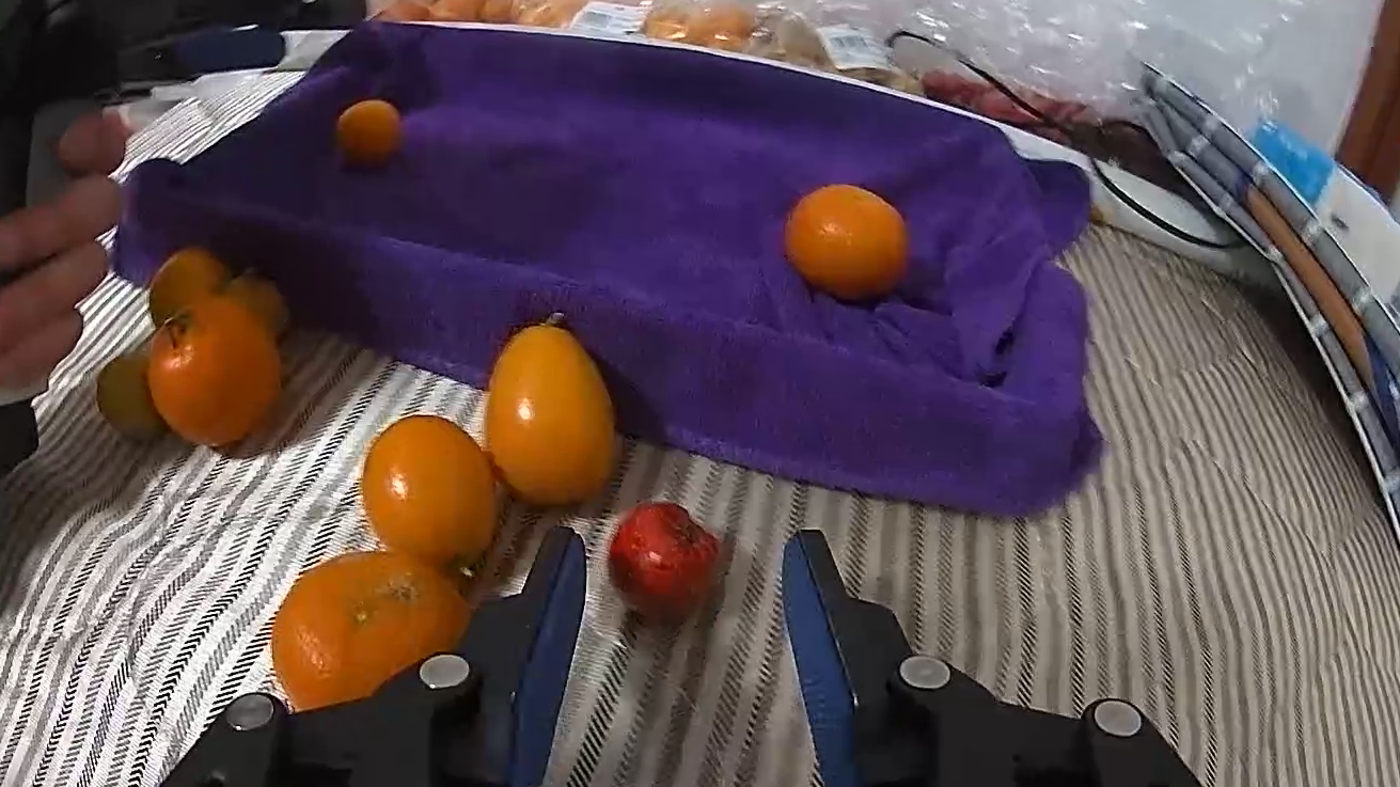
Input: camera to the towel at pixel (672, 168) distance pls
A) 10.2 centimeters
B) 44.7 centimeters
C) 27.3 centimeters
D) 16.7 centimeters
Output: C
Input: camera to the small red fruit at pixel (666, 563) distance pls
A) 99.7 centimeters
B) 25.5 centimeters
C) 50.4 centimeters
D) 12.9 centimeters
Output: D
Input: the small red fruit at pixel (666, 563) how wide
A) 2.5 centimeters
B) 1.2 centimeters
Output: A
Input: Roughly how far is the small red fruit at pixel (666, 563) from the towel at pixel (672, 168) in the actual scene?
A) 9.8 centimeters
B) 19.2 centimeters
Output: B
